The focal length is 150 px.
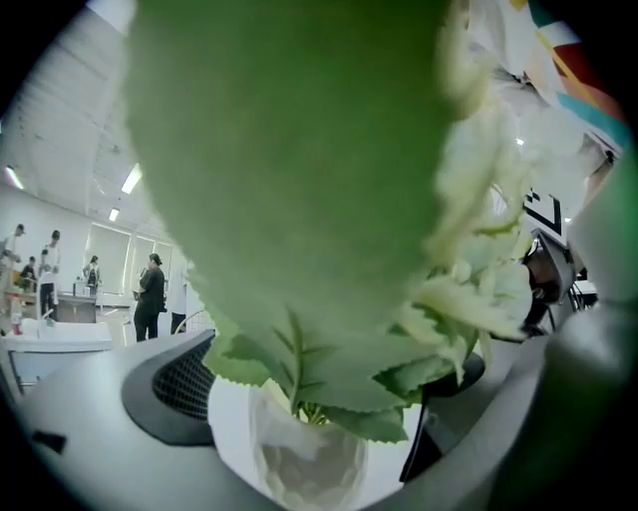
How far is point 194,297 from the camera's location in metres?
0.99

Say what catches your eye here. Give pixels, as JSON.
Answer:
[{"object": "glass vase", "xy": [303, 463]}]

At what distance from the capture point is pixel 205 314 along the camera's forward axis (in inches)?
37.37
